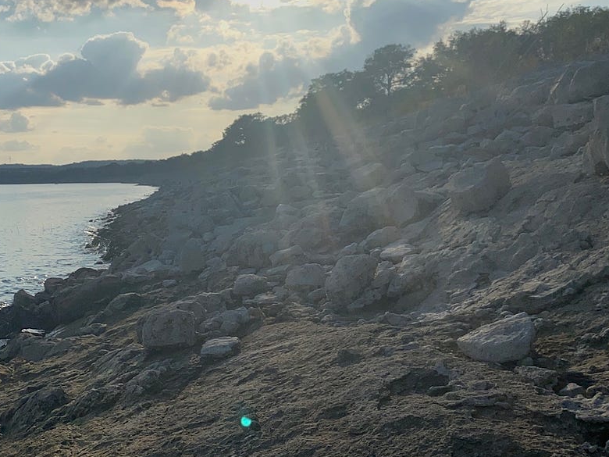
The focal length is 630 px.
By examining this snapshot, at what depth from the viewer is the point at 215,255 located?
17.5 meters

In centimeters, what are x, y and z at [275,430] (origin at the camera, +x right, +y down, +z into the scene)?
(-28, 178, 585)

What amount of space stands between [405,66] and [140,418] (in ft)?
188

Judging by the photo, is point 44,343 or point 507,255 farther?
point 44,343

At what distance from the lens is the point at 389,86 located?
199 feet

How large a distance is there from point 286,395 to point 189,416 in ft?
3.47

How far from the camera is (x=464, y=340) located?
6.83 m

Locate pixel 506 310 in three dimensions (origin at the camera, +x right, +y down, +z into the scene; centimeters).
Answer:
(233, 93, 779)

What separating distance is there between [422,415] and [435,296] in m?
4.20

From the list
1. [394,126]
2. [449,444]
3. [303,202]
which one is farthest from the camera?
[394,126]

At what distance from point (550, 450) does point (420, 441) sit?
89 centimetres

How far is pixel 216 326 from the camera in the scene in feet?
30.0

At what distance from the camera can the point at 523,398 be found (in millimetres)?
5544

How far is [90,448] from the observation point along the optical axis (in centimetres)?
675

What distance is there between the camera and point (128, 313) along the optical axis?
43.6 feet

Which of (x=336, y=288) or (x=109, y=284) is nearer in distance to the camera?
(x=336, y=288)

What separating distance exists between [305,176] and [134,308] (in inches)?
470

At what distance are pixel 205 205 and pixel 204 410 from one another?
20.9 meters

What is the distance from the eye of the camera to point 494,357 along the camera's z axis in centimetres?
644

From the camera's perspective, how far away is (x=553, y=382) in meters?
5.90

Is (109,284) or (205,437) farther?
(109,284)

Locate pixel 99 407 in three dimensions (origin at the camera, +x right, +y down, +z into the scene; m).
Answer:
(-2.57, 2.22, 7.93)

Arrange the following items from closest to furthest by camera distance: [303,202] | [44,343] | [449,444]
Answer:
1. [449,444]
2. [44,343]
3. [303,202]
